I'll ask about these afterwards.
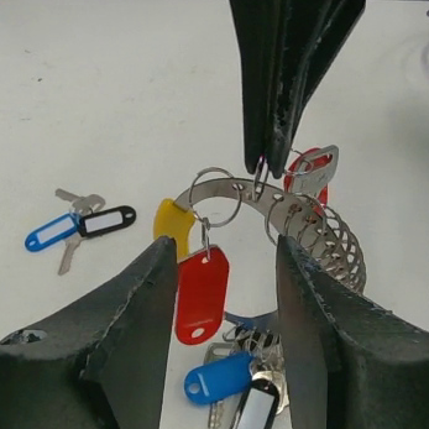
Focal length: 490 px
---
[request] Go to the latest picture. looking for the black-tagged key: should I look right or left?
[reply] left
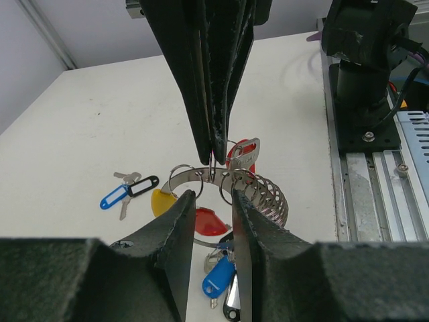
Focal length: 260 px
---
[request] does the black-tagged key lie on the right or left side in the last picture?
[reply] left
